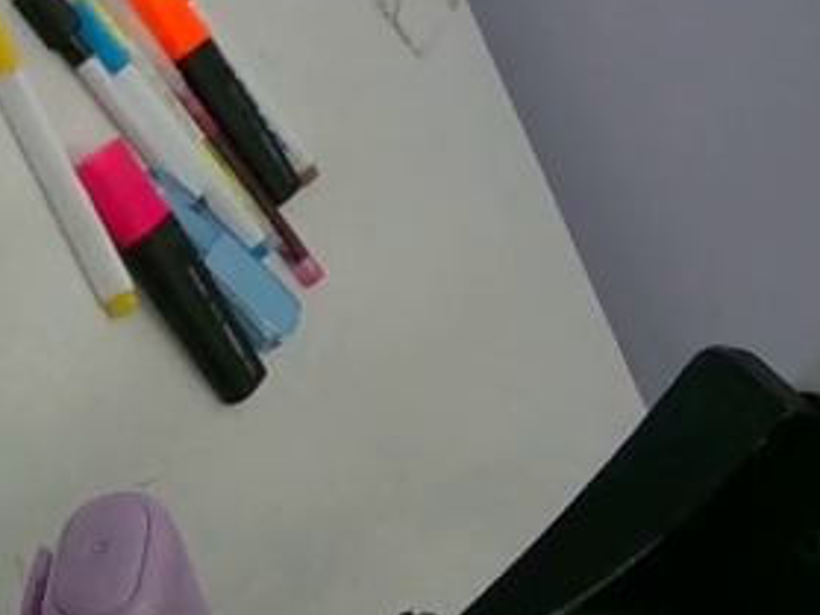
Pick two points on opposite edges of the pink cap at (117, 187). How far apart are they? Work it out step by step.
Actual size ≈ 3.3 cm
Opposite edges: (97, 154), (146, 234)
Size in the image = √((146 − 97)² + (234 − 154)²) = 94 px
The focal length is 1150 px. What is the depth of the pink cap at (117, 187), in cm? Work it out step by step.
Distance from the camera = focal length × actual size / size in the image = 1150 × 3.3 / 94 = 40.4 cm
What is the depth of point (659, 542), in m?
0.187
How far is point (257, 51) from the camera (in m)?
0.519
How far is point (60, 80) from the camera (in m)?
0.425
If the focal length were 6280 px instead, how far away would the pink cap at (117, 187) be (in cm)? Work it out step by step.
Distance from the camera = focal length × actual size / size in the image = 6280 × 3.3 / 94 = 220.5 cm
